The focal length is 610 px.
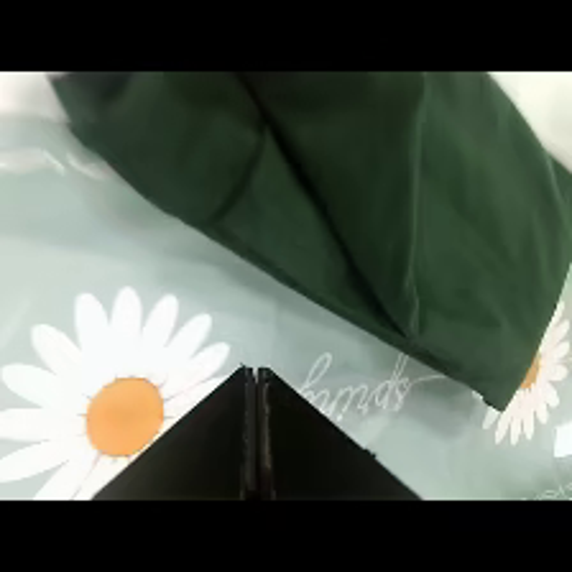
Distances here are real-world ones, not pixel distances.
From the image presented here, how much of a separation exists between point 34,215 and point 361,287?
0.17 meters

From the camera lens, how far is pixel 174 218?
28.4 cm

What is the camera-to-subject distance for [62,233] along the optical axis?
0.26 m

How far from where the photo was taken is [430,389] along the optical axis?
1.302 ft

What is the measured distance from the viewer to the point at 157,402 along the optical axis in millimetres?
288

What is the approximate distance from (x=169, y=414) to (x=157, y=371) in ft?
0.07

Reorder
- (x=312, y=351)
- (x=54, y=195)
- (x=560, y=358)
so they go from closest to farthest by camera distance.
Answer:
(x=54, y=195), (x=312, y=351), (x=560, y=358)

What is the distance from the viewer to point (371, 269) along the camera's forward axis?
0.32 metres

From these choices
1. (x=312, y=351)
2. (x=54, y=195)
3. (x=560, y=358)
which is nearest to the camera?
(x=54, y=195)

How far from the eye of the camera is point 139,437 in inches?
11.22

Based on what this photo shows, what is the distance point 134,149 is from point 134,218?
30 millimetres

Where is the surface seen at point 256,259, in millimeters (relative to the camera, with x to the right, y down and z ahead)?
(-5, -18, 308)

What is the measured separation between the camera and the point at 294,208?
30.0 centimetres

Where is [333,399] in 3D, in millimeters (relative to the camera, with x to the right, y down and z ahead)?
(38, 59, 351)

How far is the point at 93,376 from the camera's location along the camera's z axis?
270 millimetres

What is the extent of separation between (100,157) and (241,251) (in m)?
0.08

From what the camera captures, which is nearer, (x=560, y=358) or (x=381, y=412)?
(x=381, y=412)

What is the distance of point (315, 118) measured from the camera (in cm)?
29.2

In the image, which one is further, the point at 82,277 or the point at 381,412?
the point at 381,412

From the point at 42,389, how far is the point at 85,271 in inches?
2.08

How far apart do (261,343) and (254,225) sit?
0.06 meters

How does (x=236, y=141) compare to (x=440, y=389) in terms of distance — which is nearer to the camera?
(x=236, y=141)

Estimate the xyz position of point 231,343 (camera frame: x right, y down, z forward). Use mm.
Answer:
(-18, 24, 308)
